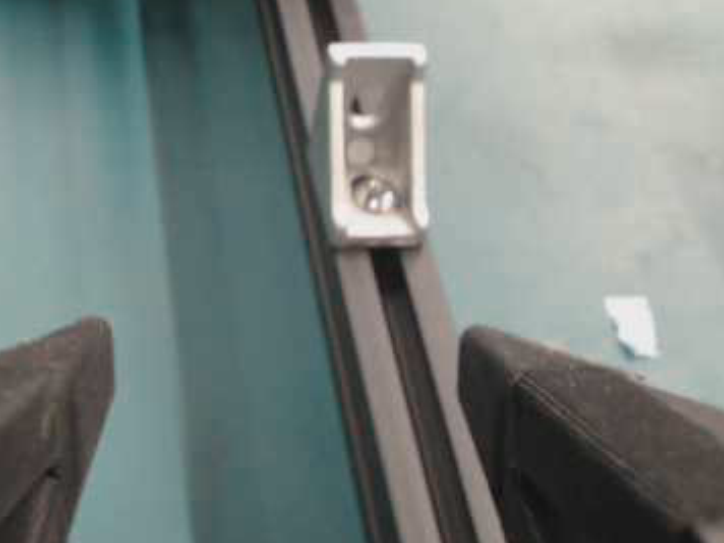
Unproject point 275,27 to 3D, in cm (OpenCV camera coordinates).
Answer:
(-2.1, -5.9, 31.3)

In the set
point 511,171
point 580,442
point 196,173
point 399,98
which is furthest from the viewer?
point 511,171

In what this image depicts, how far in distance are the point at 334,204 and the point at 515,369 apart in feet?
0.38

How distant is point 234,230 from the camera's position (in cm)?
30.1

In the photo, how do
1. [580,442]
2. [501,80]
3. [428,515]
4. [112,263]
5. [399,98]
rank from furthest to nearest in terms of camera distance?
[501,80] > [112,263] > [399,98] > [428,515] > [580,442]

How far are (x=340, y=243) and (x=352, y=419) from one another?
0.117 feet

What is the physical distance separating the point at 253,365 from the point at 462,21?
0.504 ft

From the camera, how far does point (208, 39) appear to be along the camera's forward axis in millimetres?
353

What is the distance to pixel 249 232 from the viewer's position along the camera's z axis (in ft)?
0.99

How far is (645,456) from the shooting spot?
0.11 meters

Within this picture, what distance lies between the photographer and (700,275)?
12.68 inches

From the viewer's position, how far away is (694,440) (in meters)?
0.11

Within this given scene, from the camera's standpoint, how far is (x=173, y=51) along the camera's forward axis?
345 millimetres

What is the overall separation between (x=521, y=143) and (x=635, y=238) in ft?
0.14

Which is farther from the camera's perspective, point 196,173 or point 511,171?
point 511,171

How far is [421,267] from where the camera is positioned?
0.25 m

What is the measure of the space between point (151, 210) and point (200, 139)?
0.03 metres

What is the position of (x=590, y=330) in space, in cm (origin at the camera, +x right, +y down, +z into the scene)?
(5.2, 1.4, 30.1)

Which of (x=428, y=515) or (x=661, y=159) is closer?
(x=428, y=515)

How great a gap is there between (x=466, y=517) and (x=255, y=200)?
0.384ft

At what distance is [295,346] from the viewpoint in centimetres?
27.9

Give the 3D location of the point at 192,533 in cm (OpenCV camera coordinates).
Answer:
(-3.2, 4.9, 24.1)

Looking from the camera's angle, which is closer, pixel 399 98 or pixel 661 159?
pixel 399 98
